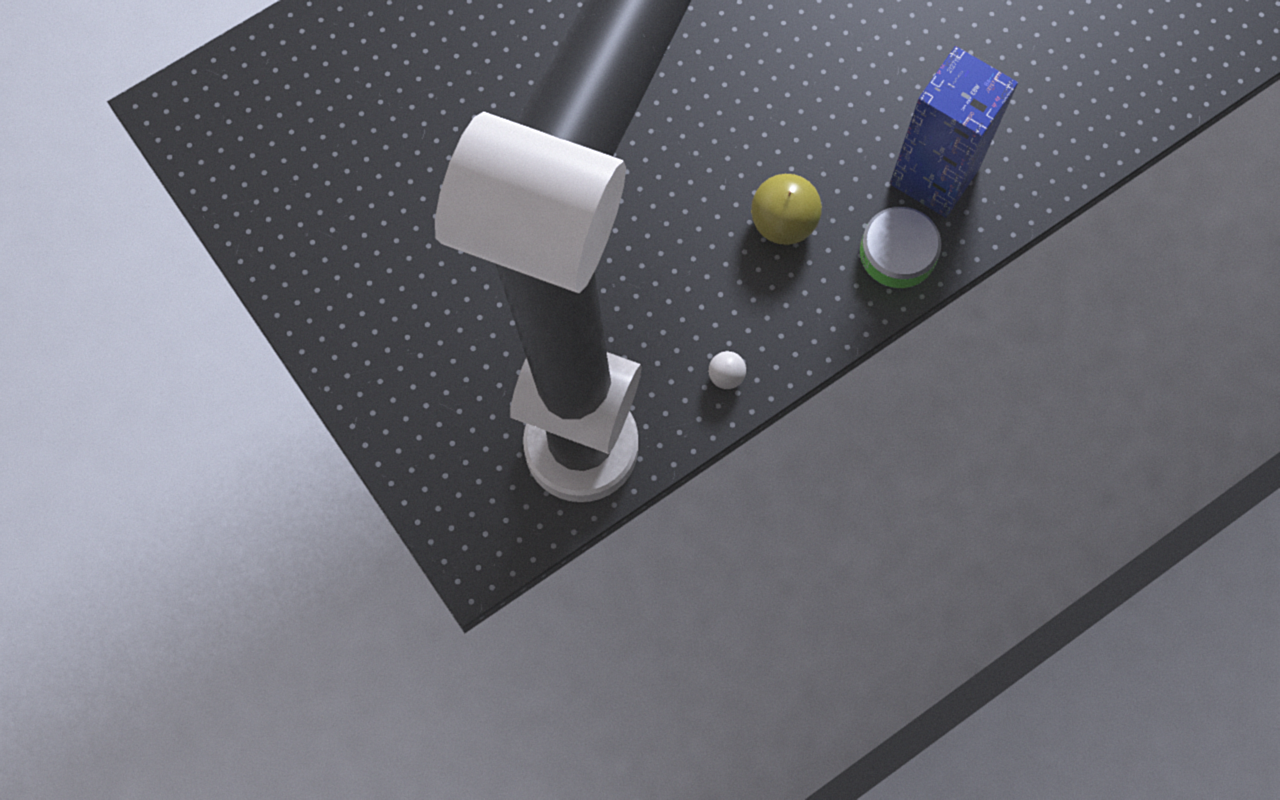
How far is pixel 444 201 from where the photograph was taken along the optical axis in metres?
1.099

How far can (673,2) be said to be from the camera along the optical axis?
49.27 inches

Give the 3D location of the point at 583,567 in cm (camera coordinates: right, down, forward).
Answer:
(-9.0, 26.7, 273.5)

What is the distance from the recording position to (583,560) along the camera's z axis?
273.9 centimetres

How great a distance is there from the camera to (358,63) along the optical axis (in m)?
1.961

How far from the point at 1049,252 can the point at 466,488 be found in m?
1.446

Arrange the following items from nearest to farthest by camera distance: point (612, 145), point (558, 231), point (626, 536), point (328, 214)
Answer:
point (558, 231) < point (612, 145) < point (328, 214) < point (626, 536)

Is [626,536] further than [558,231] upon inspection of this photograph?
Yes

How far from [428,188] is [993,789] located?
1348mm

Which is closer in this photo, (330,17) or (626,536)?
(330,17)

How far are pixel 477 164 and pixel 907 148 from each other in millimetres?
838

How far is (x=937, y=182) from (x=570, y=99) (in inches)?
31.11

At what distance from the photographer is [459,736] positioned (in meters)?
2.653

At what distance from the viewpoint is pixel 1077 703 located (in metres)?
2.675

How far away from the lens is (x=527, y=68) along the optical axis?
77.17 inches

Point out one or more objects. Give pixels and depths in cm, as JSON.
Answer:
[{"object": "ball", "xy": [727, 370], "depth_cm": 181.0}, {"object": "box", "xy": [951, 131], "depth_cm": 174.2}]

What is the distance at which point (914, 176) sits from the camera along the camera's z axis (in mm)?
1869

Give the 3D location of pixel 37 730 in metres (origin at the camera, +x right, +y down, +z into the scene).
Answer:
(-0.930, 0.510, 2.651)
